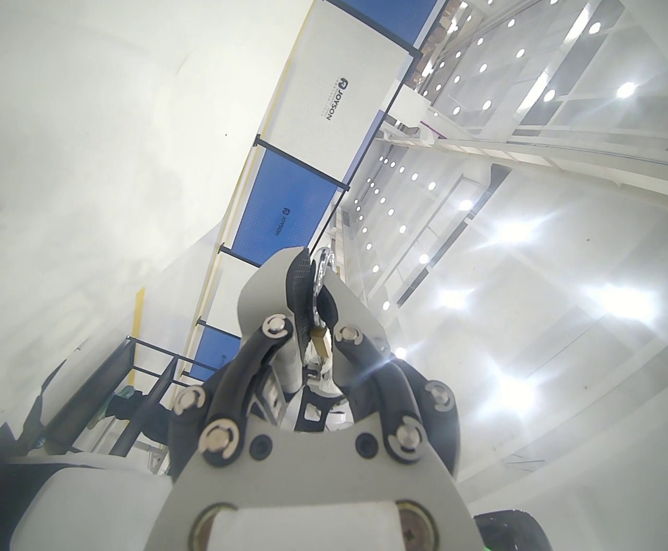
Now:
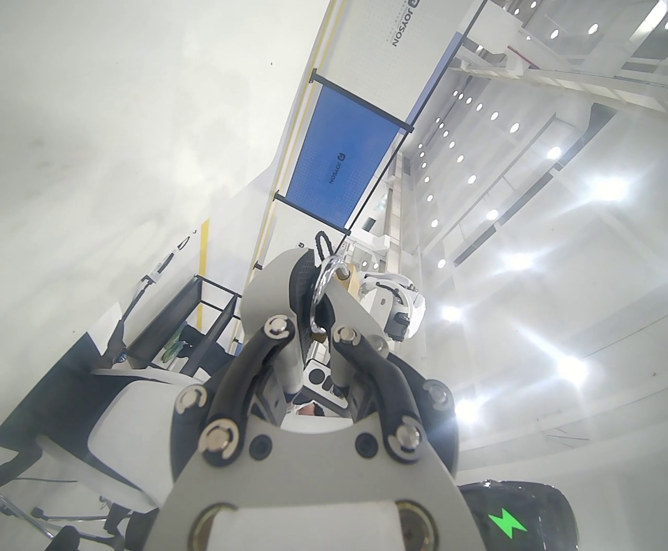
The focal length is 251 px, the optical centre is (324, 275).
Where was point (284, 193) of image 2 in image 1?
[229, 245]
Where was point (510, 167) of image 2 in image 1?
[432, 218]
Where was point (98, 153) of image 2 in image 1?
[55, 217]
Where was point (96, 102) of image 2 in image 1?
[61, 168]
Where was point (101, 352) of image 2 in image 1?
[16, 437]
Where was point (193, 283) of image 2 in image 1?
[124, 347]
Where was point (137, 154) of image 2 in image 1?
[94, 217]
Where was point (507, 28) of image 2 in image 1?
[419, 106]
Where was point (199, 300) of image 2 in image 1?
[131, 366]
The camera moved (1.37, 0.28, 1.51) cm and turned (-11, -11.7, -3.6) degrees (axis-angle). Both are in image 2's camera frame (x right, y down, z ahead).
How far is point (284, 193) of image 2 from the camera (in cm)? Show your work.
Same point in image 1: (229, 245)
Lens distortion: small
Without the rotation = (229, 245) rotated by (11, 11.7, 3.6) degrees = (285, 193)
Shift in x = 285 - 284 = 1 px, too small to triangulate
Estimated depth ≈ 351.0 cm
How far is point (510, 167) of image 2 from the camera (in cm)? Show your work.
Same point in image 1: (432, 218)
Lens distortion: too large to triangulate
Estimated depth ≈ 616.9 cm
